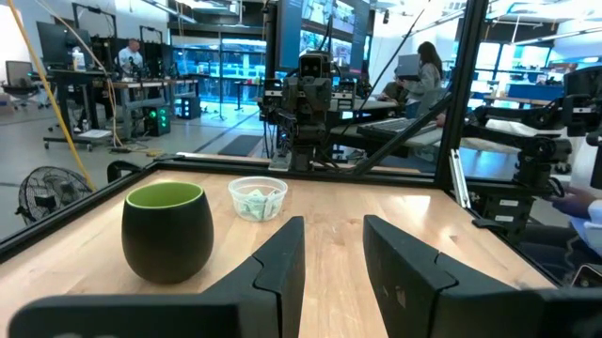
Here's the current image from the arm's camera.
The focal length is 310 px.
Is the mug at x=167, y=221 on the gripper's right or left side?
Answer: left
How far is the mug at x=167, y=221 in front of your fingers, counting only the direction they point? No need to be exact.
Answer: 19 centimeters
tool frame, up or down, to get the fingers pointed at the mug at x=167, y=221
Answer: down
